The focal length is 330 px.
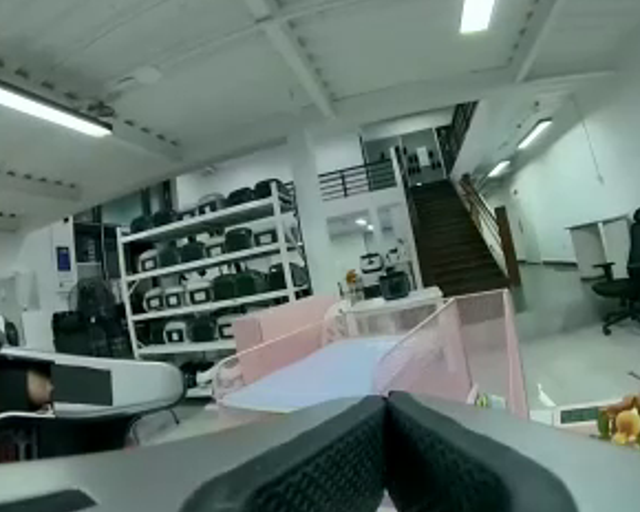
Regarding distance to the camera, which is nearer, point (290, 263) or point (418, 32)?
point (418, 32)

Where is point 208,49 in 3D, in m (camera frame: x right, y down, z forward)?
(-0.892, -1.512, 2.245)

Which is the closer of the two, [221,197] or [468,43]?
[468,43]

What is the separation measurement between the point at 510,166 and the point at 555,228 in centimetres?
125.7

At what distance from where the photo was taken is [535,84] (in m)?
2.773

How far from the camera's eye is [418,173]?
188.61 inches

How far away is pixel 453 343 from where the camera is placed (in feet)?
1.551

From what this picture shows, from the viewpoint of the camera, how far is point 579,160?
350.6 centimetres

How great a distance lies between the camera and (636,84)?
2118 mm

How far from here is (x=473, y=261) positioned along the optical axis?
4.295 metres

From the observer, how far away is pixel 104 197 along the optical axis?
423.4 cm

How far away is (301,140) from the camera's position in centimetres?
340.3

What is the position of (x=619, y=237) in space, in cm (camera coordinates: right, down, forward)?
(330.5, -15.2, 278.5)

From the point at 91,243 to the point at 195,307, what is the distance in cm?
473.4

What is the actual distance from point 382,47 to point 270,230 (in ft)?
6.386

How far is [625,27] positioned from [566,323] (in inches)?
120.16

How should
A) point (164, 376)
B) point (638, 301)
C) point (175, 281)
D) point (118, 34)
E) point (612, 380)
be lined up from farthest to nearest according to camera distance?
point (175, 281), point (638, 301), point (118, 34), point (612, 380), point (164, 376)

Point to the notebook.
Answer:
(318, 374)
